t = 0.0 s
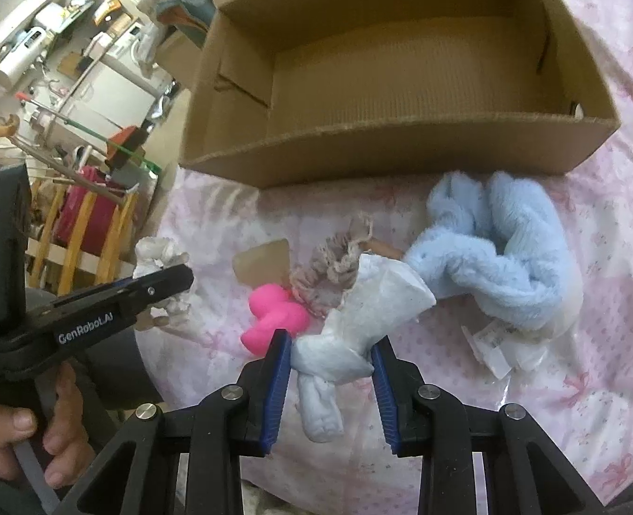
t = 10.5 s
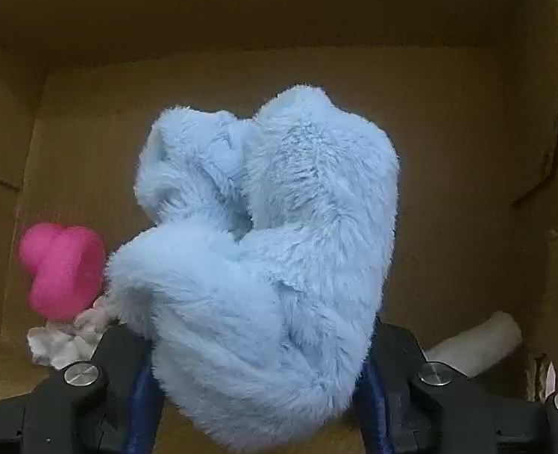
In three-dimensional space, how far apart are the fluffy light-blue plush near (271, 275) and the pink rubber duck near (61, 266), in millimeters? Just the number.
155
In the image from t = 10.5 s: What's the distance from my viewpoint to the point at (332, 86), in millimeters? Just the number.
212
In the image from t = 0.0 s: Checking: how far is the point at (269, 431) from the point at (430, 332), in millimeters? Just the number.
125
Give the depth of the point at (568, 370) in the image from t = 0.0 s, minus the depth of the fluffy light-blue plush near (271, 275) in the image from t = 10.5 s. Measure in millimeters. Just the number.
23
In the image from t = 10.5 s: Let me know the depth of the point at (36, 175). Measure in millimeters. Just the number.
250
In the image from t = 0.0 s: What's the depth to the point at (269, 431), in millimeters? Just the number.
66
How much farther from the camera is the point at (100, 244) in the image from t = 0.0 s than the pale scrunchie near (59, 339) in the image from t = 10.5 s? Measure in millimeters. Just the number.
1128
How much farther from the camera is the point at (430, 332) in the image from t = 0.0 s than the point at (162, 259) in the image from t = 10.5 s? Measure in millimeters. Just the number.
79
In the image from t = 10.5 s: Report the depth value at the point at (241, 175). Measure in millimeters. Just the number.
106
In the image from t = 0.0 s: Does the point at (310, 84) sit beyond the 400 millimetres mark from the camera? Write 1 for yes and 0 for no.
0
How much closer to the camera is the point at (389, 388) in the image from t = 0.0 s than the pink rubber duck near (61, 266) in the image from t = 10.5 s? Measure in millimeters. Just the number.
123
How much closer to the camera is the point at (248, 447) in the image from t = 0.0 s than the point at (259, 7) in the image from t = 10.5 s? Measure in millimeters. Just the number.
126
